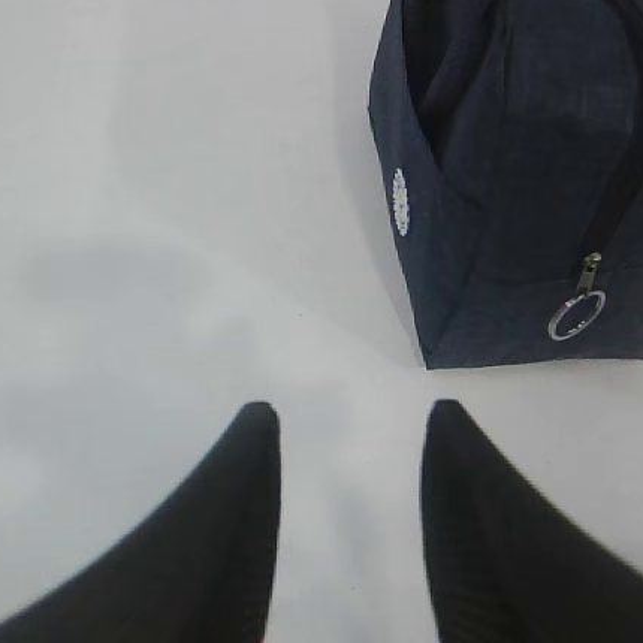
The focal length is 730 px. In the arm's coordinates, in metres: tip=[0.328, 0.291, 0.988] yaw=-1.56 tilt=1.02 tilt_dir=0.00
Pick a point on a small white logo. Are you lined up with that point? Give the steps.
Small white logo: at (400, 201)
Spot straight below the gripper: below the picture
Error right in the picture: about 0.030 m
Error up in the picture: about 0.209 m
Picture right, in the arm's axes = (cos(yaw), sin(yaw)) = (cos(-1.56), sin(-1.56)) = (0.011, -1.000)
Picture up, in the arm's axes = (-sin(yaw), cos(yaw)) = (1.000, 0.011)
Move = error right * picture right + error up * picture up = 0.030 * (0.011, -1.000) + 0.209 * (1.000, 0.011) = (0.209, -0.028) m
Goal = tip + move = (0.328, 0.291) + (0.209, -0.028) = (0.537, 0.263) m
Length of the move = sqrt(0.209^2 + (-0.028)^2) = 0.211 m
Lined up (within 0.02 m)? 0.211 >= 0.02, so no
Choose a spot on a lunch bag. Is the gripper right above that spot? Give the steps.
Lunch bag: at (562, 120)
Spot straight below the gripper: below the picture
Error right in the picture: about 0.078 m
Error up in the picture: about 0.154 m
Picture right, in the arm's axes = (cos(yaw), sin(yaw)) = (cos(-1.56), sin(-1.56)) = (0.011, -1.000)
Picture up, in the arm's axes = (-sin(yaw), cos(yaw)) = (1.000, 0.011)
Move = error right * picture right + error up * picture up = 0.078 * (0.011, -1.000) + 0.154 * (1.000, 0.011) = (0.155, -0.076) m
Goal = tip + move = (0.328, 0.291) + (0.155, -0.076) = (0.483, 0.215) m
Length of the move = sqrt(0.155^2 + (-0.076)^2) = 0.173 m
Lined up (within 0.02 m)? 0.173 >= 0.02, so no
